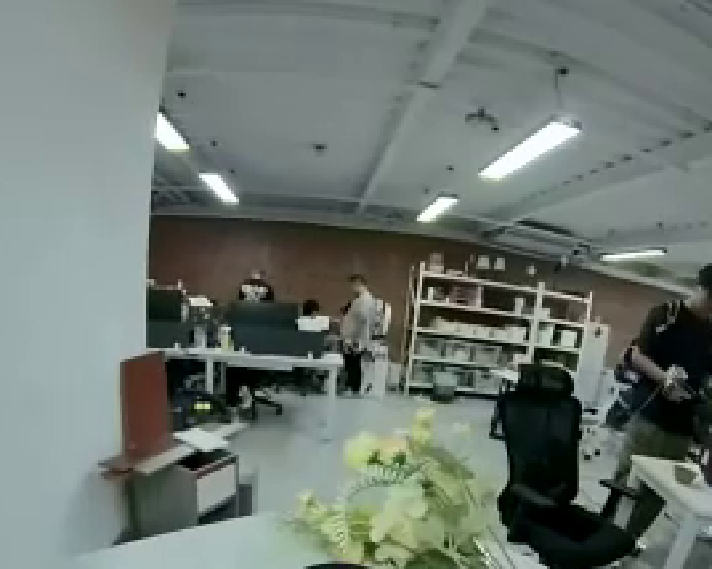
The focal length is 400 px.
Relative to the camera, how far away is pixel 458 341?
17.269 ft

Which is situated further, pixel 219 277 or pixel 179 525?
pixel 219 277

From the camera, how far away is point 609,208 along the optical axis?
15.029 ft

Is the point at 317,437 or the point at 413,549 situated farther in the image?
the point at 317,437

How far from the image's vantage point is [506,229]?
5384 millimetres

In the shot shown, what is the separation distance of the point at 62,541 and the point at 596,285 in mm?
6332

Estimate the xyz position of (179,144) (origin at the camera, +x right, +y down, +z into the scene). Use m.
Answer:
(-1.352, -1.153, 3.088)

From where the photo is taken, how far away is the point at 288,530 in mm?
347

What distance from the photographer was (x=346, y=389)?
16.696 feet

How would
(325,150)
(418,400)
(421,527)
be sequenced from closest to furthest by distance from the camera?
(421,527) → (325,150) → (418,400)

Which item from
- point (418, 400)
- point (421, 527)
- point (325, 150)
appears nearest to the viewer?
point (421, 527)

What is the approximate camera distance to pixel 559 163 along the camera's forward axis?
3849 millimetres

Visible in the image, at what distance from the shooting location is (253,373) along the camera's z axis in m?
3.953

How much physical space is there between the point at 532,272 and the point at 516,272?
8.42 inches

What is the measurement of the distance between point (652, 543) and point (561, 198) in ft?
11.577

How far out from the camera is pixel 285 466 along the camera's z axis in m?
2.763

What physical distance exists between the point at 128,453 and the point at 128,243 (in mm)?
782

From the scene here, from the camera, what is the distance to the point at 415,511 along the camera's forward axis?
0.286m

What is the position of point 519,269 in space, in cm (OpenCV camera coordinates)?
(220.4, -26.4, 540.0)

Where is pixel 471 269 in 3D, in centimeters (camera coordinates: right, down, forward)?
(152.7, -22.7, 537.4)

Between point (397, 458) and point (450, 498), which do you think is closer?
point (450, 498)

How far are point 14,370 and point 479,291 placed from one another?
5159 millimetres

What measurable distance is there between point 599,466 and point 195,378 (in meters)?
4.156
